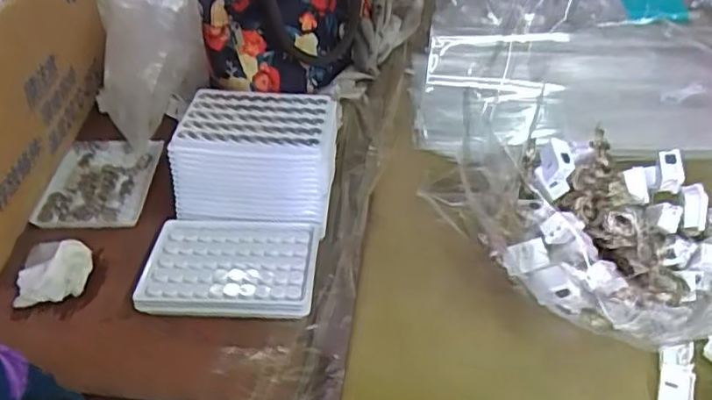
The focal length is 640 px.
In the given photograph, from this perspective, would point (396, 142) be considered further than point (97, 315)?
Yes

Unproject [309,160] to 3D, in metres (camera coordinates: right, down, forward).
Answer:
(-0.037, -0.031, 0.510)

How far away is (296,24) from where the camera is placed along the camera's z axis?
650mm

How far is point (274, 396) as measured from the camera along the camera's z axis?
1.407 ft

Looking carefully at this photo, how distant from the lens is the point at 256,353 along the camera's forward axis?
18.00 inches

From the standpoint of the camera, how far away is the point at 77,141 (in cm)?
64.5

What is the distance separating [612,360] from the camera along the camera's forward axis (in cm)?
41.2

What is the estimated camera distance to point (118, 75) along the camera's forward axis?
625mm

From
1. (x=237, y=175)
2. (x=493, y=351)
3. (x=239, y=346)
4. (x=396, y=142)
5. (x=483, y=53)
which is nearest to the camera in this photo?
(x=493, y=351)

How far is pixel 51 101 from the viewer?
0.586 meters

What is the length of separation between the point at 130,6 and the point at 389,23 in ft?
0.987

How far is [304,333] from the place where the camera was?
467 millimetres

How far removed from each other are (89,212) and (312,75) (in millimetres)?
258

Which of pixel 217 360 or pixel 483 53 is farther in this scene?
pixel 483 53

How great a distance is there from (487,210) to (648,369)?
14.0 cm

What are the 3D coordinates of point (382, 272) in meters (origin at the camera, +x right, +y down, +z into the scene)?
(0.020, 0.054, 0.482)

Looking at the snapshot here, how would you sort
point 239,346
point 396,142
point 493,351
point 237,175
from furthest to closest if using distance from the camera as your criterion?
1. point 396,142
2. point 237,175
3. point 239,346
4. point 493,351

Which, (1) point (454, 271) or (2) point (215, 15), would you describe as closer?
(1) point (454, 271)

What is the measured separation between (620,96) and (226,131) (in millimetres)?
375

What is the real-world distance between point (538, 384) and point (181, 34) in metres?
0.467

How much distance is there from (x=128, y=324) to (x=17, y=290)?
0.308 feet

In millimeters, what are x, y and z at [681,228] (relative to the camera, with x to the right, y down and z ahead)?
(222, 19, 437)

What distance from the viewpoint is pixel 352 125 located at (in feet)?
2.138
